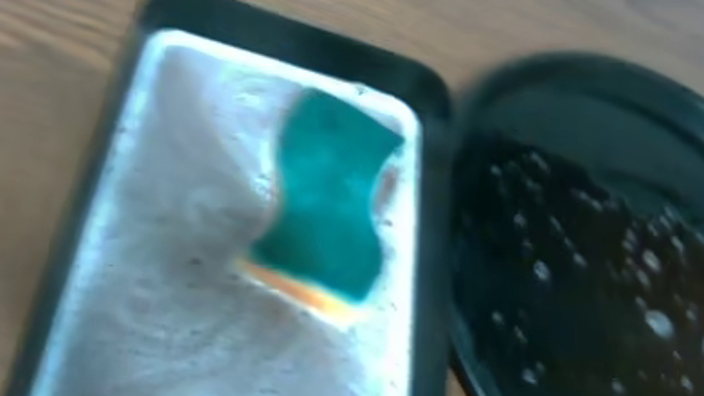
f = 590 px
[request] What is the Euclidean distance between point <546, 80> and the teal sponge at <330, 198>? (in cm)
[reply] 23.2
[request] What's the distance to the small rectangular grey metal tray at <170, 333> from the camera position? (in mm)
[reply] 266
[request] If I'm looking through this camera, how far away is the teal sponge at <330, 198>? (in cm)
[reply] 30.9
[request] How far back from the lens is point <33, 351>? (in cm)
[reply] 23.5
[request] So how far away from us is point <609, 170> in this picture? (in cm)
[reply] 45.0
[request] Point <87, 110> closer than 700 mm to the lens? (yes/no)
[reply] Yes.
